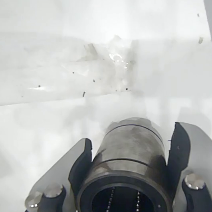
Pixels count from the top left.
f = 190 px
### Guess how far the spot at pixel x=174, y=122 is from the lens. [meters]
Approx. 0.150 m

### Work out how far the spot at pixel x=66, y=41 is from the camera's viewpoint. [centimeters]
Approx. 15.6 cm

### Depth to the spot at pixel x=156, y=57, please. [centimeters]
Approx. 14.2 cm

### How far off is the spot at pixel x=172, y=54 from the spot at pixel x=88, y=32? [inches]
Approx. 2.5 in

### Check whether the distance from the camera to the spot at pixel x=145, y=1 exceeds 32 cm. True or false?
False

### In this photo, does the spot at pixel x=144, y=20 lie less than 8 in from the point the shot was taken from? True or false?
True

